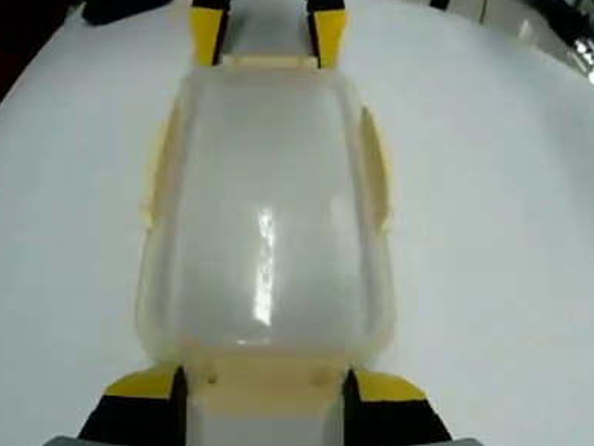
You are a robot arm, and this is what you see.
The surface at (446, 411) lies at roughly 0.120 meters from the camera.
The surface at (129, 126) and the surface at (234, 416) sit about 0.172 meters from each other.
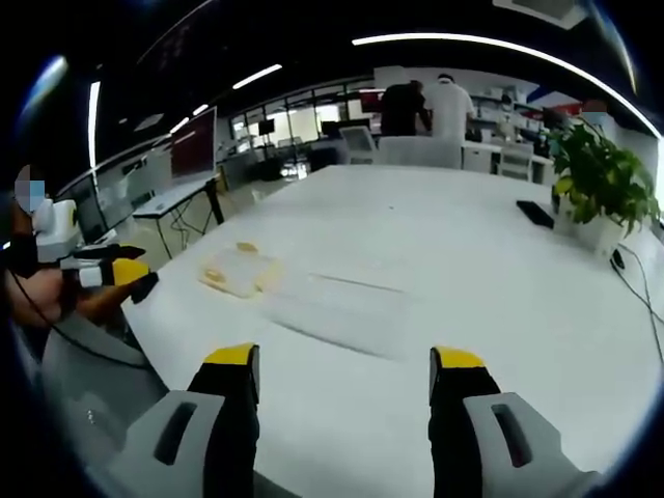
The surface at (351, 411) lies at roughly 0.172 meters from the camera.
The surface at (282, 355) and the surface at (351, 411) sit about 0.107 meters from each other.
